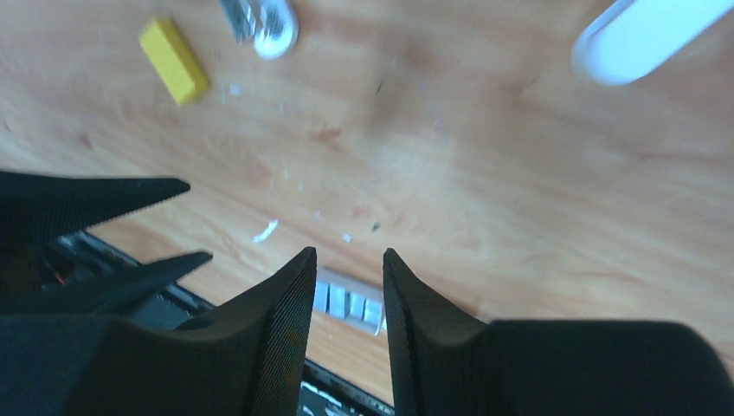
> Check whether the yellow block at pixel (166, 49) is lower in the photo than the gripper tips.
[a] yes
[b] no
[b]
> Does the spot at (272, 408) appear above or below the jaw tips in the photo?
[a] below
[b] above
[a]
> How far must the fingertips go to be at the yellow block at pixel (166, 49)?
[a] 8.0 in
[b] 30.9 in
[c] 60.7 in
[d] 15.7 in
[a]
